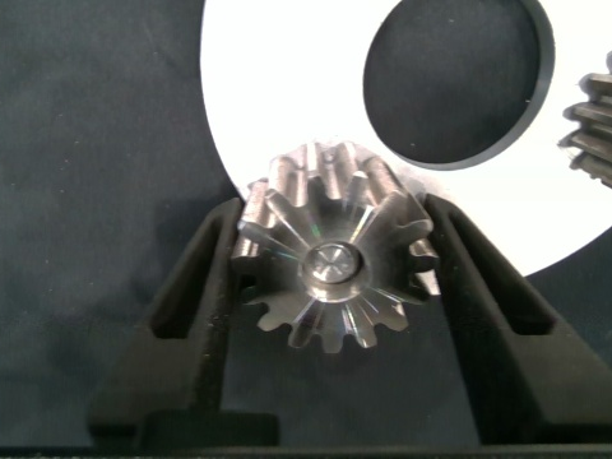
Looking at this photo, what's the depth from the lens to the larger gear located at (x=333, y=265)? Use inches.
4.0 in
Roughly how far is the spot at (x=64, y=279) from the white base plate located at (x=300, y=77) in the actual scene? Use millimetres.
114 mm
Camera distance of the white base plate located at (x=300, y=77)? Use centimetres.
11.3 cm
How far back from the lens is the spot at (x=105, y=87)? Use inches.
4.8 in
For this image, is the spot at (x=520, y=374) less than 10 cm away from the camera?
yes
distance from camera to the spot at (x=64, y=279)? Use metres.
0.151 m
